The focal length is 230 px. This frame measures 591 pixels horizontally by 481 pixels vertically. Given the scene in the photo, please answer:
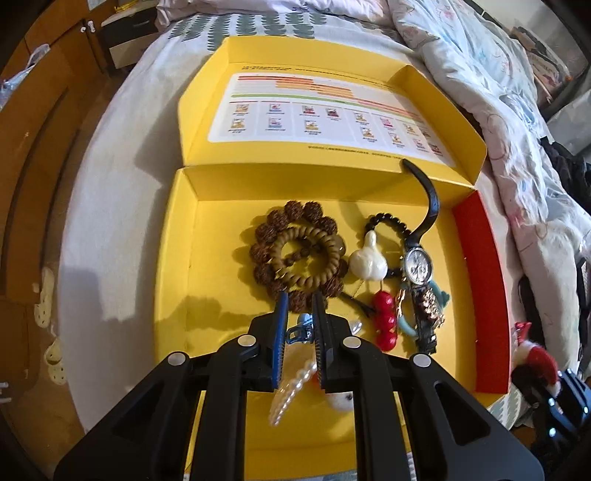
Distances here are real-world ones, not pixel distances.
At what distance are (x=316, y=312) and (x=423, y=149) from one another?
23.4 centimetres

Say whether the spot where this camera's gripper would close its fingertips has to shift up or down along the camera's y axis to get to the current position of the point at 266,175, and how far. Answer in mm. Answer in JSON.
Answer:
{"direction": "up", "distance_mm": 92}

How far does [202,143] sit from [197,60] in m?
0.246

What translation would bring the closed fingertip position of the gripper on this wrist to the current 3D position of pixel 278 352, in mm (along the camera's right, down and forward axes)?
(-6, 5, -56)

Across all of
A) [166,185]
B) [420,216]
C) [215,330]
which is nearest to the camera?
[215,330]

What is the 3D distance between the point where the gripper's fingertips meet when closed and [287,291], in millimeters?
52

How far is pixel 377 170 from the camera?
194mm

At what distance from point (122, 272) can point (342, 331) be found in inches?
8.05

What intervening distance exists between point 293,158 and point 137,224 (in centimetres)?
16.4

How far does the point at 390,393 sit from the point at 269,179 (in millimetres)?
185

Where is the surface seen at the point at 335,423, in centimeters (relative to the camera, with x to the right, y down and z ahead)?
(3.5, 16.6, 15.6)

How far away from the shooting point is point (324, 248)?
19.6 centimetres

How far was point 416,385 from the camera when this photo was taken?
55 mm

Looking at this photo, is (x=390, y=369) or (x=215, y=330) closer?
(x=390, y=369)

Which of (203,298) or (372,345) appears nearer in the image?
(372,345)

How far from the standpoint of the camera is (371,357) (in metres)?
0.067

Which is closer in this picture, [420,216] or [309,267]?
[309,267]

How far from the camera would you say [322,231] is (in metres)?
0.197

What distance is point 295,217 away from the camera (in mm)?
206

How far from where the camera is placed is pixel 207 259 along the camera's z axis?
0.198 meters

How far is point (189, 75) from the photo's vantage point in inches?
9.94

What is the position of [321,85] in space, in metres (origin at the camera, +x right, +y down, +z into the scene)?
(0.035, -0.216, 0.263)

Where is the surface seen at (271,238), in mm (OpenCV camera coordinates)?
(-22, -2, 195)

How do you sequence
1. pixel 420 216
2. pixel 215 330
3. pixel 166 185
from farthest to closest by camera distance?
pixel 420 216, pixel 166 185, pixel 215 330

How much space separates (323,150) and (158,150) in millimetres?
183

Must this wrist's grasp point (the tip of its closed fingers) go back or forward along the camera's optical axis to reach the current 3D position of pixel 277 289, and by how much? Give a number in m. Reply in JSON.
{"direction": "forward", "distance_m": 0.049}

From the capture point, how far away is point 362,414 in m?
0.046
